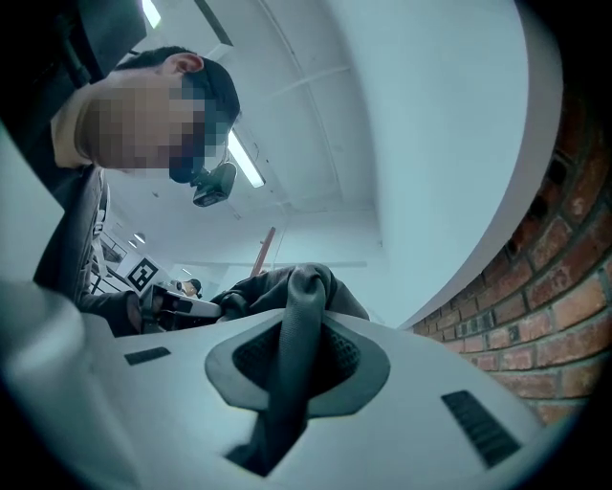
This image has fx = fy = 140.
Query: I want the depth gap: how far behind pixel (x=318, y=328) is pixel (x=255, y=220)?
Result: 8.1ft
Query: How far back from the lens is pixel (x=266, y=190)?
Result: 8.7ft
Query: What is the depth value of pixel (x=322, y=243)?
Result: 5.8ft
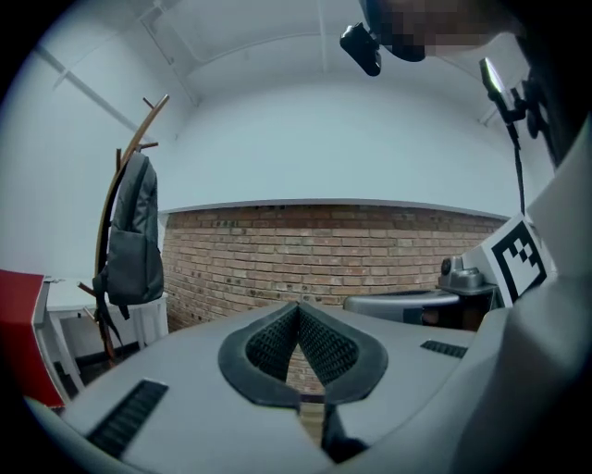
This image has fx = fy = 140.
Query: How far back from the lens is pixel (x=204, y=184)?
Result: 3.2ft
Query: What is the depth value of pixel (x=235, y=215)?
Result: 3.4ft
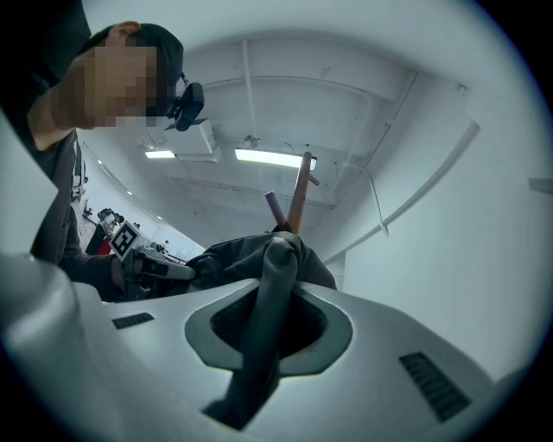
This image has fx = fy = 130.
Query: How far back from the lens is pixel (x=371, y=135)?
Result: 4.6ft
Query: What is the depth value of pixel (x=386, y=236)?
Result: 3.9ft
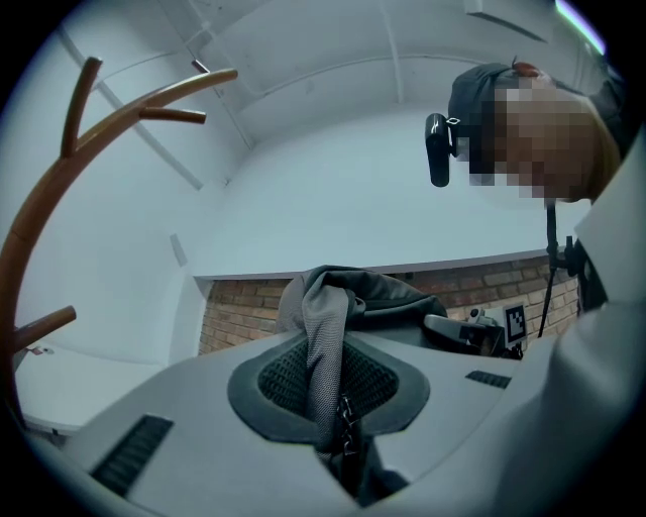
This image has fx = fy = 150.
Query: How far back from the lens is pixel (x=463, y=250)?
Result: 1.4ft
Query: What is the depth value of pixel (x=342, y=226)?
Result: 2.1ft
